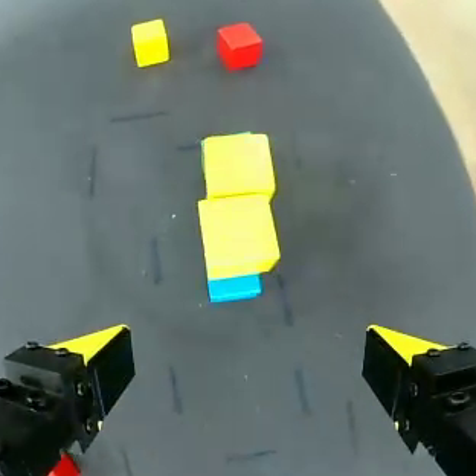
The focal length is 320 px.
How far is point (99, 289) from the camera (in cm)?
20.1
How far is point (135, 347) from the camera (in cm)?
19.2
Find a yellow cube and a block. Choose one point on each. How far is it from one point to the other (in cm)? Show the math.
Yellow cube: at (238, 232), depth ≈ 13.5 cm
Block: at (238, 167), depth ≈ 14.5 cm
Gap across the image ≈ 2.9 cm
Depth gap = 14.5 − 13.5 = 1.0 cm
Total distance = √(gap across the image² + depth gap²) = √(2.9² + 1.0²) = 3.1 cm
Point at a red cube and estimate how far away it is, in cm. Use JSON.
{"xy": [238, 41], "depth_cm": 25.5}
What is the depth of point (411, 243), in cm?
24.5
